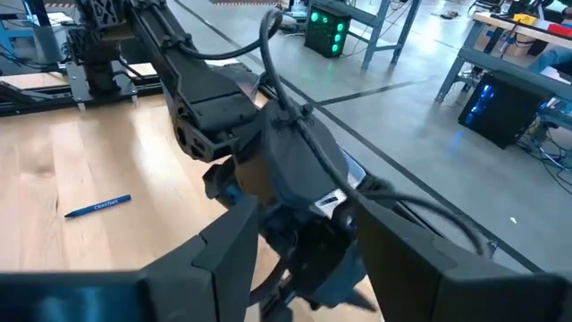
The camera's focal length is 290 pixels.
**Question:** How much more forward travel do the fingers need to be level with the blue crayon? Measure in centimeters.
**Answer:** 29.6 cm

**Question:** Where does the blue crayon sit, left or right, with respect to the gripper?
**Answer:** Left

